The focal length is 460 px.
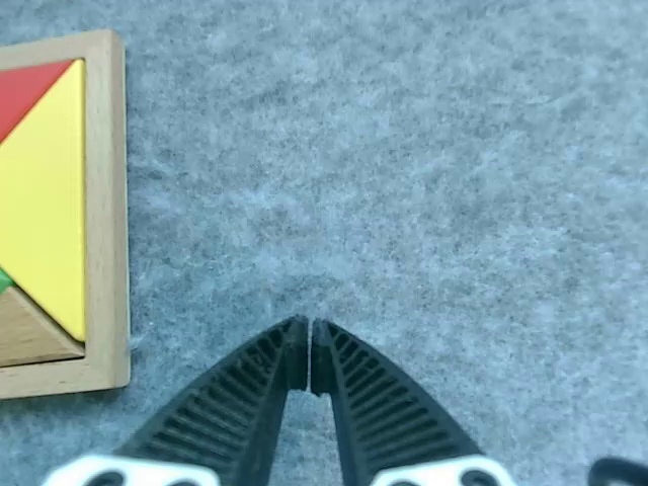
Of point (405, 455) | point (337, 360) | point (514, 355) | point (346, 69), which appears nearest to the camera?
point (405, 455)

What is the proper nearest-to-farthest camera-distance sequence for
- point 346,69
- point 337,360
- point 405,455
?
point 405,455
point 337,360
point 346,69

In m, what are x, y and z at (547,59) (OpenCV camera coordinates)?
(0.068, -0.059, 0.147)

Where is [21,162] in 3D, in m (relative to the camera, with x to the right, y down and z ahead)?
(-0.101, -0.026, 0.147)

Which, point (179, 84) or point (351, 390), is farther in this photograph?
point (179, 84)

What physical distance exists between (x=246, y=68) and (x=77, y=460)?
0.14 metres

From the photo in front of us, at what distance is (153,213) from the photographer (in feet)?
0.49

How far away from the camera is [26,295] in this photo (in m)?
0.14

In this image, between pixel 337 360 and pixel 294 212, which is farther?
pixel 294 212

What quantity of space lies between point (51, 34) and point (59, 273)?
3.64 inches

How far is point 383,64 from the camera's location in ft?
0.50

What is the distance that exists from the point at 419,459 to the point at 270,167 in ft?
0.33

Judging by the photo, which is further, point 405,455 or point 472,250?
point 472,250

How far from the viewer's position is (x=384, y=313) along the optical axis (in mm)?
138

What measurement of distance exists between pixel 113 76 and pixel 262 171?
59 millimetres

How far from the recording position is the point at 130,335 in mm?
142

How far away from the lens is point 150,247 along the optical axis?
0.485ft

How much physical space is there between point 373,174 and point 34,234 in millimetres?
107

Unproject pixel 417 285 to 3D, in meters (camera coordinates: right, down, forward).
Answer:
(0.025, 0.013, 0.138)

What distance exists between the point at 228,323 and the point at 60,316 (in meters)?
0.05

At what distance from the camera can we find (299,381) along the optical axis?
0.12 m

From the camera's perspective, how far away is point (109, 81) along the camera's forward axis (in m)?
0.15

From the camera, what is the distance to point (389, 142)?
14.7 centimetres
